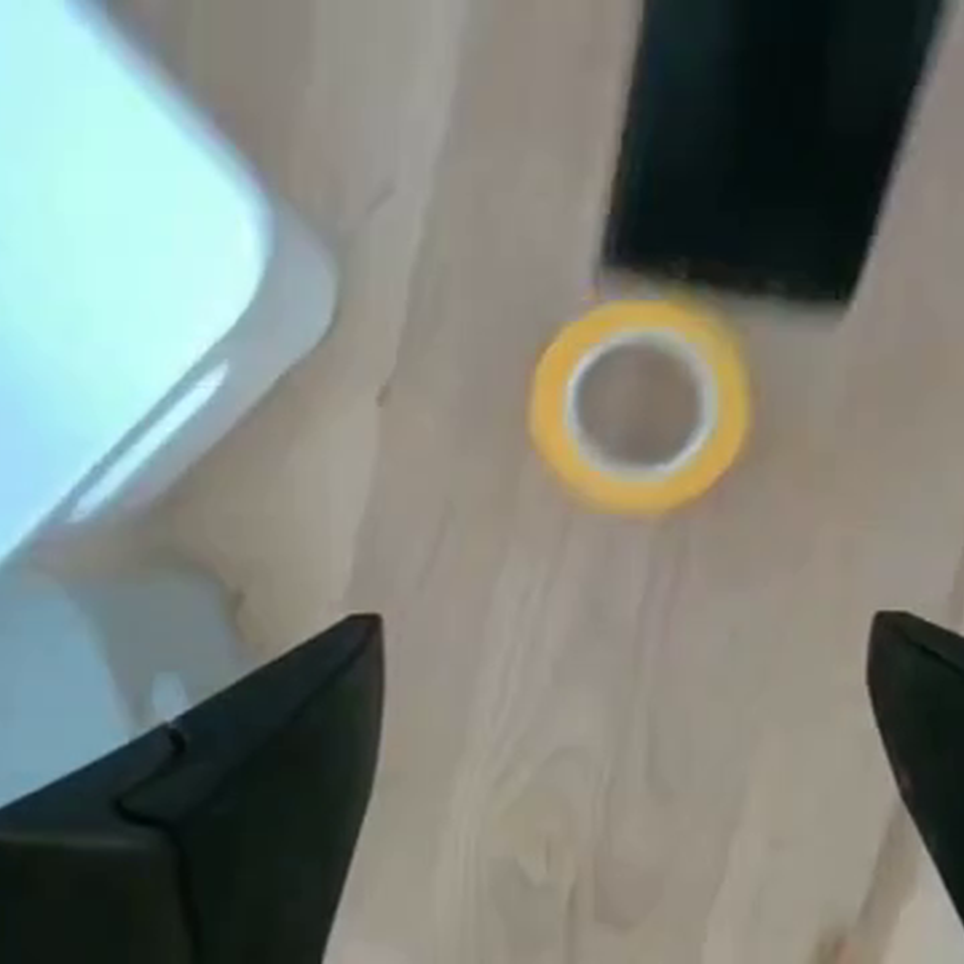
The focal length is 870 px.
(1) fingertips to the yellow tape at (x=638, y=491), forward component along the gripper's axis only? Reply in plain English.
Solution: The forward distance from the fingertips along the tool axis to the yellow tape at (x=638, y=491) is 13.7 centimeters.
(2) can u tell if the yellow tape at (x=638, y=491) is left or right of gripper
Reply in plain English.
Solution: Relative to my fingers, the yellow tape at (x=638, y=491) is on my right.
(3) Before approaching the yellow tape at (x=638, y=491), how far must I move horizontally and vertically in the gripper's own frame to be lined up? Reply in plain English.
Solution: To line the gripper up with the yellow tape at (x=638, y=491) in its own frame, it should move 1.7 centimeters right and 2.9 centimeters down.
